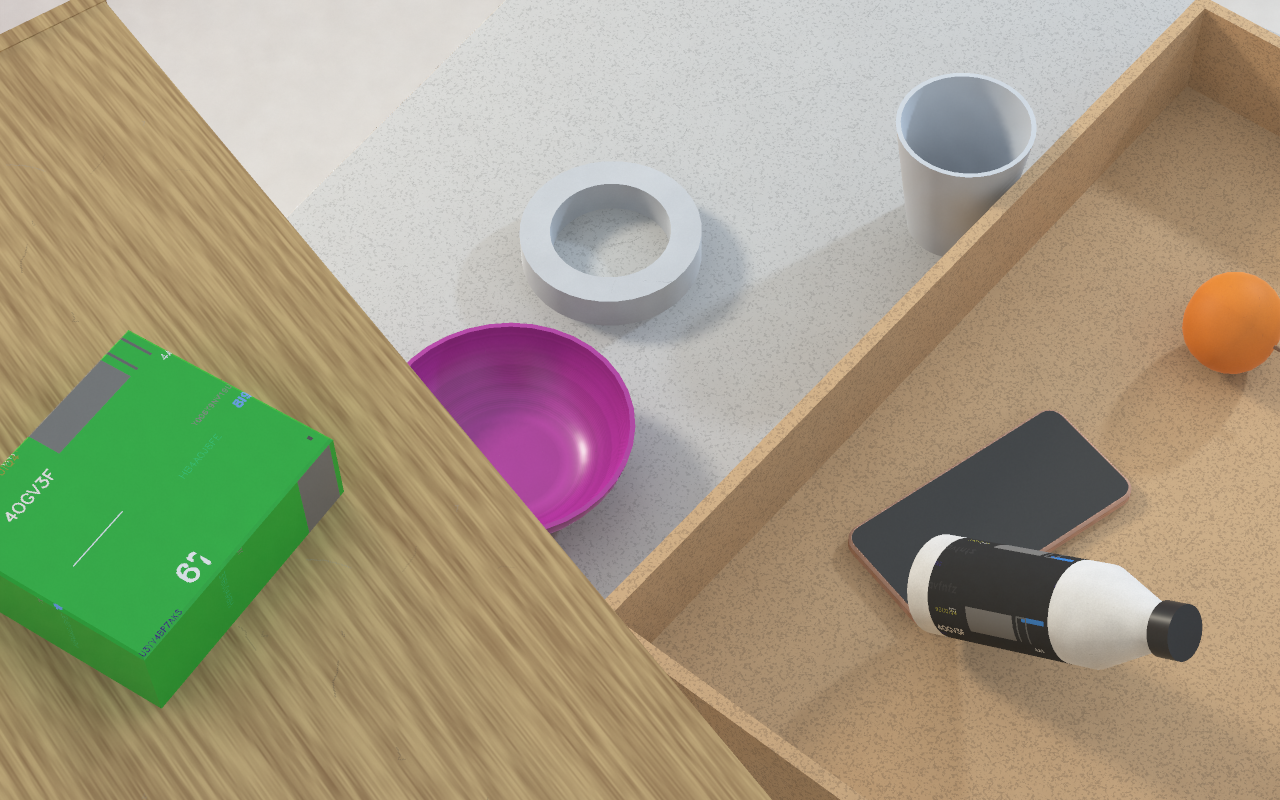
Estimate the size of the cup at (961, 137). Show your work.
Actual size ≈ 9.4 cm
Endpoints: (904, 196), (1011, 87)
Size in pixels = √((1011 - 904)² + (196 - 87)²) = 153 px
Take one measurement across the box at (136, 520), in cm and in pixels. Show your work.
Actual size ≈ 8.6 cm
Endpoints: (40, 636), (244, 393)
Size in pixels = √((244 - 40)² + (636 - 393)²) = 317 px
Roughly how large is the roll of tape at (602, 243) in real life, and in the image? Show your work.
Actual size ≈ 11.2 cm
Endpoints: (520, 243), (700, 243)
Size in pixels = 700 - 520 = 180 px
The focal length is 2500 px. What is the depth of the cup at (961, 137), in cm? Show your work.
Depth = focal length × actual size / size in pixels = 2500 × 9.4 / 153 = 153.6 cm
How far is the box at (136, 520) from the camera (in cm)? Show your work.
Depth = focal length × actual size / size in pixels = 2500 × 8.6 / 317 = 67.8 cm
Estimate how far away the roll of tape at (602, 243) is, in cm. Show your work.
Depth = focal length × actual size / size in pixels = 2500 × 11.2 / 180 = 155.6 cm
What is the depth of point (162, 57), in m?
2.821
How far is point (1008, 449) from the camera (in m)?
1.474
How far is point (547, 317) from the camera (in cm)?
155.3
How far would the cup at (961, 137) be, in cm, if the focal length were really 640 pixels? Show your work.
Depth = focal length × actual size / size in pixels = 640 × 9.4 / 153 = 39.3 cm
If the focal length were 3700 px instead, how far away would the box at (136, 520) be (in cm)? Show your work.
Depth = focal length × actual size / size in pixels = 3700 × 8.6 / 317 = 100.4 cm
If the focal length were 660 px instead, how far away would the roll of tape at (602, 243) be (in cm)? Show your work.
Depth = focal length × actual size / size in pixels = 660 × 11.2 / 180 = 41.1 cm
